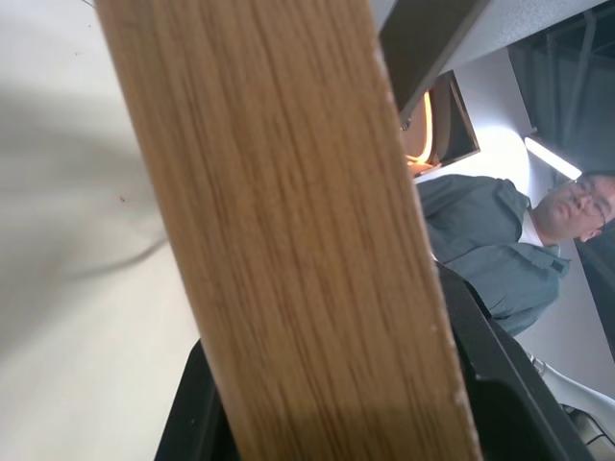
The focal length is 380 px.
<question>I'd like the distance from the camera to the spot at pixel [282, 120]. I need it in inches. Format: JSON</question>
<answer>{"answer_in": 2.2}</answer>
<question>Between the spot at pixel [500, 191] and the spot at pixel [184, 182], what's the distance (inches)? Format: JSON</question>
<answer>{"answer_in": 42.2}</answer>
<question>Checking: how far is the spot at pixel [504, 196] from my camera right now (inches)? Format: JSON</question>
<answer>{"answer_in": 38.8}</answer>
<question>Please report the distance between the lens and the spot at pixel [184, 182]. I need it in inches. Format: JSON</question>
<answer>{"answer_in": 2.2}</answer>
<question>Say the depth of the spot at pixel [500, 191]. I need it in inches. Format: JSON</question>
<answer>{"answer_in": 38.9}</answer>
